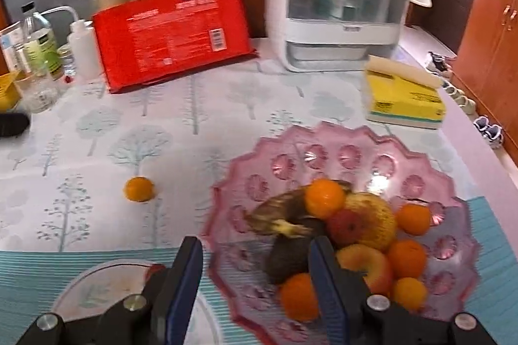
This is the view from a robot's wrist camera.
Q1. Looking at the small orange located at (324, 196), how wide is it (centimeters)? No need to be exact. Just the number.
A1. 4

